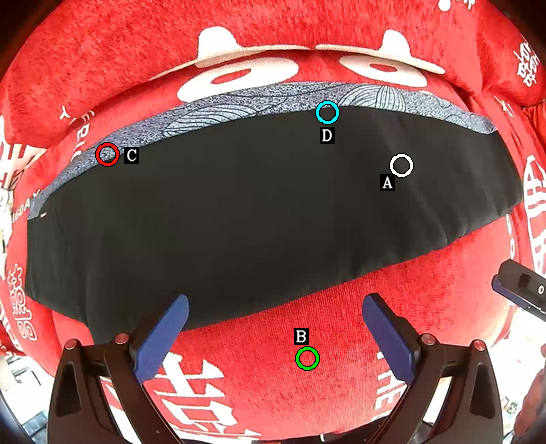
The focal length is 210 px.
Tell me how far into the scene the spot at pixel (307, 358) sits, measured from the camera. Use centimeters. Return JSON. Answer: {"result_cm": 15.3}
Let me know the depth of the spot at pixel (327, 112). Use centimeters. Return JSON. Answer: {"result_cm": 16.3}
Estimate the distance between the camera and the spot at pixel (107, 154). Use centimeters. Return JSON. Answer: {"result_cm": 17.2}
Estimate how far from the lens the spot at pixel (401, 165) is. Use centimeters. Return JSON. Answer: {"result_cm": 15.0}
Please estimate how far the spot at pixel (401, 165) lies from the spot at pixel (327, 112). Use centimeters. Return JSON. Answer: {"result_cm": 8.0}
